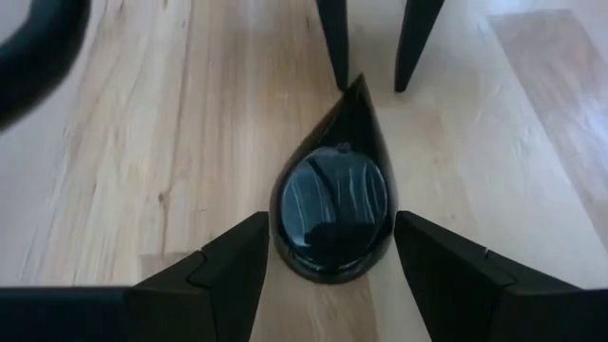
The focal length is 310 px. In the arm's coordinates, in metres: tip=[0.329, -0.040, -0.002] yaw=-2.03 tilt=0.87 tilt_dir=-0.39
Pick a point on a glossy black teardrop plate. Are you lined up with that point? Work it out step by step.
Glossy black teardrop plate: at (336, 248)
Spot straight below the gripper: (334, 227)
Error right in the picture ≈ 0.000 m
Error up in the picture ≈ -0.008 m
Picture right, in the arm's axes = (cos(yaw), sin(yaw)) = (cos(-2.03), sin(-2.03)) = (-0.443, -0.896)
Picture up, in the arm's axes = (-sin(yaw), cos(yaw)) = (0.896, -0.443)
Move = error right × picture right + error up × picture up = 0.000 × (-0.443, -0.896) + (-0.008) × (0.896, -0.443) = (-0.007, 0.004) m
Goal = tip + move = (0.329, -0.040) + (-0.007, 0.004) = (0.322, -0.036) m
Length of the move = √((-0.007)² + 0.004²) = 0.008 m
Lined up (within 0.02 m)? 0.008 < 0.02, so yes
